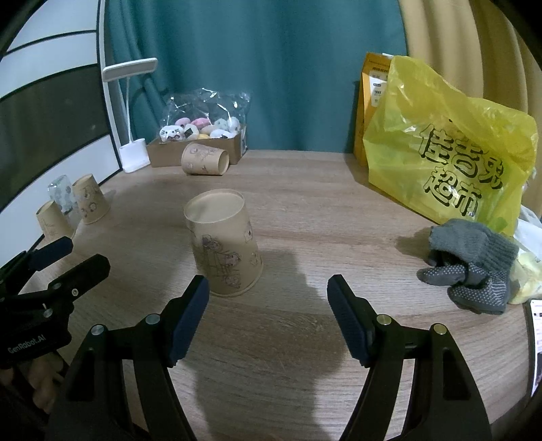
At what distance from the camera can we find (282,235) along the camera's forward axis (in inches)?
10.19

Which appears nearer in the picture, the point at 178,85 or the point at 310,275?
the point at 310,275

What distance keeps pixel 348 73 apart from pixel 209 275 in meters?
0.473

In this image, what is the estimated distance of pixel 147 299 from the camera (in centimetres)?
18.6

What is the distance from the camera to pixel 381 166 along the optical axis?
30.0 centimetres

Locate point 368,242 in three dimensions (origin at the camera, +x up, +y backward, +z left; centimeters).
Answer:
(-2.5, -23.5, -12.3)

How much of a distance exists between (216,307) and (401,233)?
0.246 meters

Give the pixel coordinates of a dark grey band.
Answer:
(44, 112)

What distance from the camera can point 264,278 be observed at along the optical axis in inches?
8.16

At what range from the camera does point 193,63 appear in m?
0.407

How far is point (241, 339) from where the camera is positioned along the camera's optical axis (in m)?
0.155

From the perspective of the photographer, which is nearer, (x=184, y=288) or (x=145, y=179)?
(x=184, y=288)

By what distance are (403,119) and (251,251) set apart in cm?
30.9

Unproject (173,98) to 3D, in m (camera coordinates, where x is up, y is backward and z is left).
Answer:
(0.331, -0.447, 0.253)

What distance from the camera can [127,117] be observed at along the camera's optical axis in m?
0.462

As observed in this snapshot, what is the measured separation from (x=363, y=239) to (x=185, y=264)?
0.711 feet

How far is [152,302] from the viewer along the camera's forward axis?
18.3cm

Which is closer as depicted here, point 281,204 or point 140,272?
point 140,272
